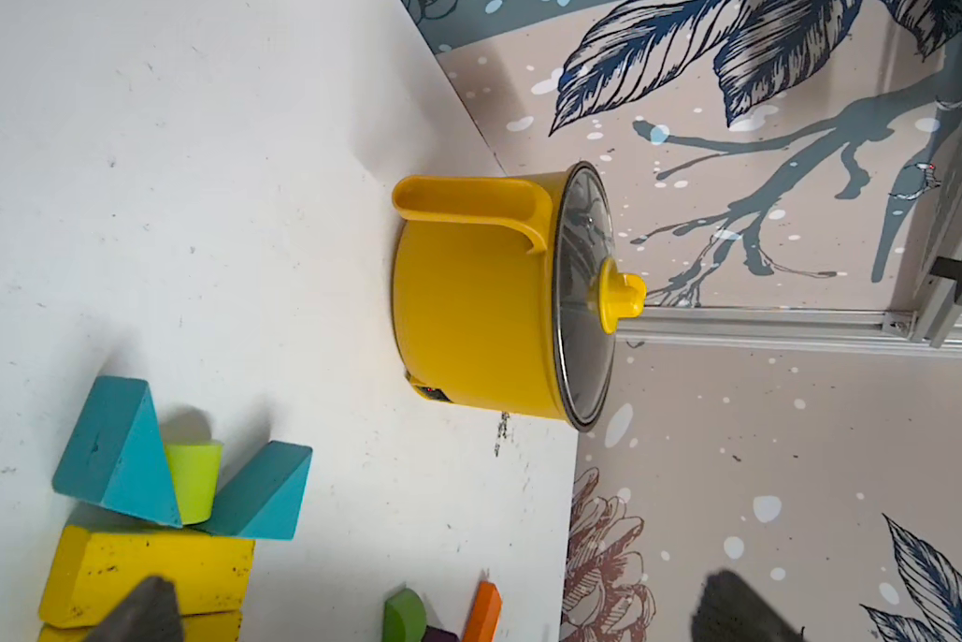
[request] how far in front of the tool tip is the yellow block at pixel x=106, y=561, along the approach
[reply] Depth-wise, along the approach, the yellow block at pixel x=106, y=561 lies in front of the fingers by 0.095 m.
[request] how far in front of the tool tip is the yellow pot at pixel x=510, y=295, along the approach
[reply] Depth-wise, along the approach, the yellow pot lies in front of the fingers by 0.268 m.
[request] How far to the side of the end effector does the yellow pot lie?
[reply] Lining my fingers up with the yellow pot takes a sideways move of 0.046 m to the right.
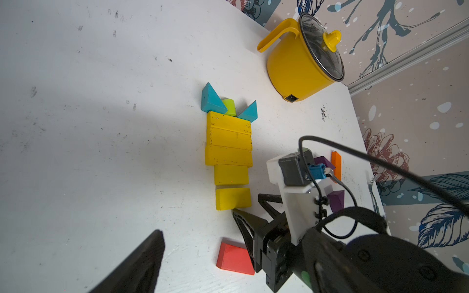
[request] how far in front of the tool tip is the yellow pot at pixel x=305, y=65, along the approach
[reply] Depth-wise, along the approach, the yellow pot lies in front of the fingers by 0.336 m.
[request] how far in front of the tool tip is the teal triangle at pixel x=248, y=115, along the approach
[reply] Depth-wise, along the approach, the teal triangle at pixel x=248, y=115 lies in front of the fingers by 0.246 m.
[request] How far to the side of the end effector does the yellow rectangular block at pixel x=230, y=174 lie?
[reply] Lining my fingers up with the yellow rectangular block at pixel x=230, y=174 takes a sideways move of 0.005 m to the left.
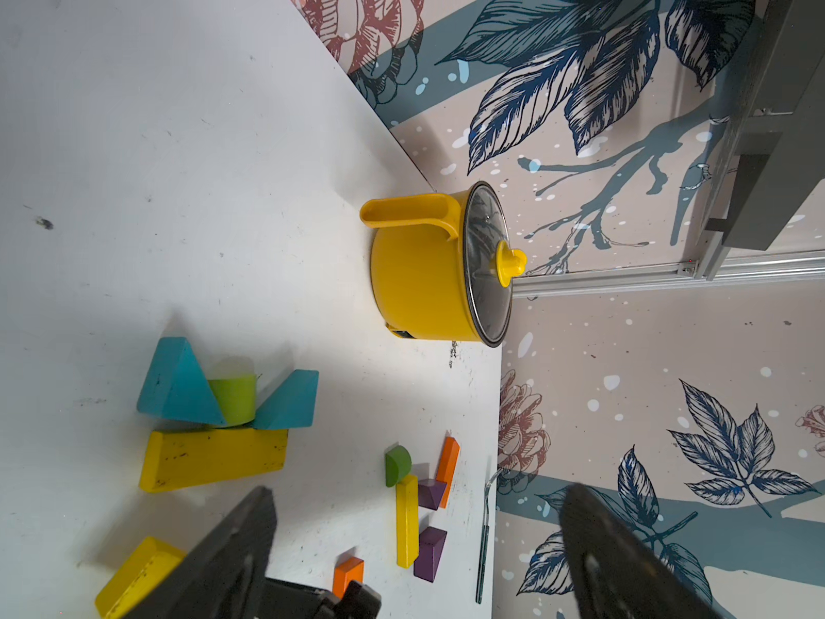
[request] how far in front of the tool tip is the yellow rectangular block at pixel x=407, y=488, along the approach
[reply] Depth-wise, along the approach, the yellow rectangular block at pixel x=407, y=488 lies in front of the fingers by 0.217 m.
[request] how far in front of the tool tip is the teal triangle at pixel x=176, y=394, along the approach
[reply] Depth-wise, along the approach, the teal triangle at pixel x=176, y=394 lies in front of the fingers by 0.087 m.
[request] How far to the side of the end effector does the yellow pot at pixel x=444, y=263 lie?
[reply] Lining my fingers up with the yellow pot takes a sideways move of 0.027 m to the right.
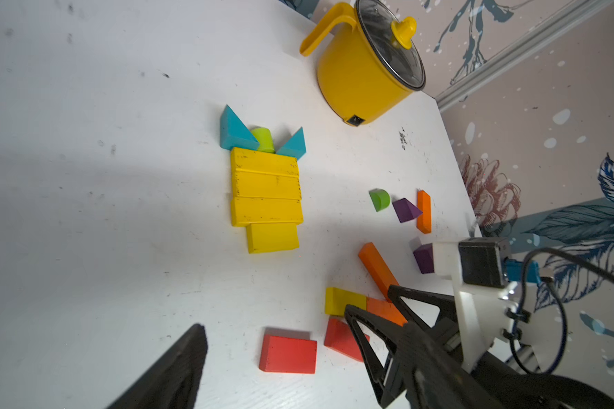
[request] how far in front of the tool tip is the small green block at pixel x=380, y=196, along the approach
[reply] Depth-wise, along the approach, the small green block at pixel x=380, y=196 lies in front of the fingers by 0.309 m.
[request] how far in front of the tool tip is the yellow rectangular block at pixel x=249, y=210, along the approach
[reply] Depth-wise, along the approach, the yellow rectangular block at pixel x=249, y=210 lies in front of the fingers by 0.170 m.
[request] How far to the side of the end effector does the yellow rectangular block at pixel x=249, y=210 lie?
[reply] Lining my fingers up with the yellow rectangular block at pixel x=249, y=210 takes a sideways move of 0.060 m to the left.
